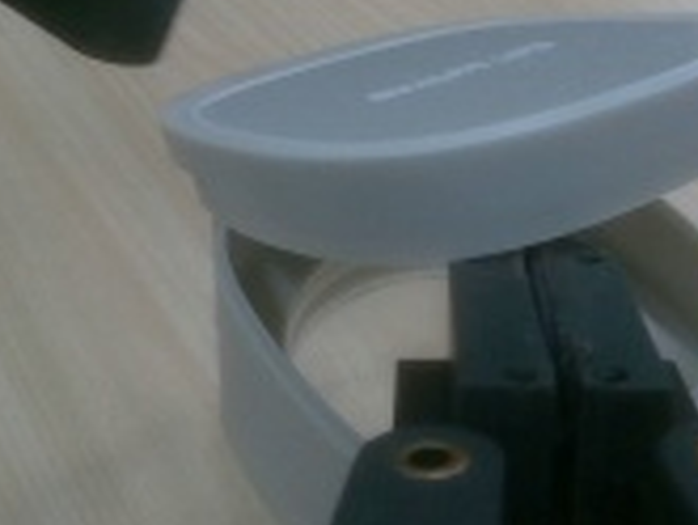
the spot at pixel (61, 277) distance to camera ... 28 centimetres
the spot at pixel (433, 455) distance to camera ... 7 centimetres
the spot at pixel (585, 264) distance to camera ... 10 centimetres
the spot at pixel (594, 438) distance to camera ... 7 centimetres
